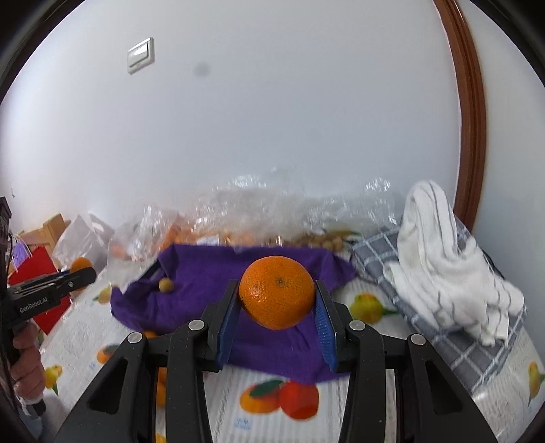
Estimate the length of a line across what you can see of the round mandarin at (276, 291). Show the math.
True size ≈ 3.9 cm
Edges: (250, 317), (302, 266)
Size in pixels = sqrt((302 - 250)^2 + (317 - 266)^2) = 73 px
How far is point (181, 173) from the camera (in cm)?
46.0
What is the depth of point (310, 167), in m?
0.43
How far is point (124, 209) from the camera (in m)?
0.53
